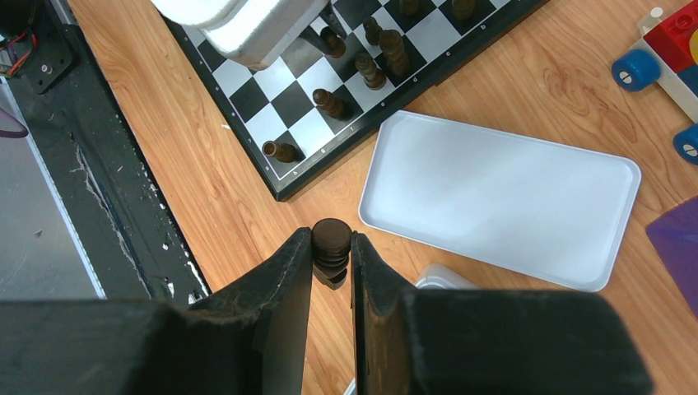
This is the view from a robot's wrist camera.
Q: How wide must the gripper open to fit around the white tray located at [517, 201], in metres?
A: 0.102m
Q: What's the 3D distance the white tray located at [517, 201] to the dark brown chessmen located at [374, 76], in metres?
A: 0.147m
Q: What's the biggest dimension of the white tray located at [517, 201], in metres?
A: 0.192m
